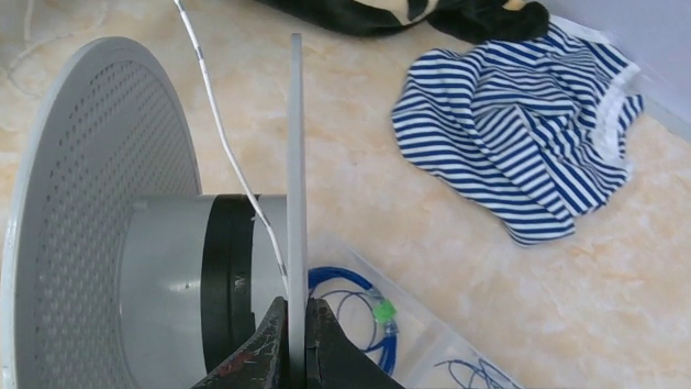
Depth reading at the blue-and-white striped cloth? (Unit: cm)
Approximately 45.0 centimeters

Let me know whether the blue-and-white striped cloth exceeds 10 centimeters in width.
Yes

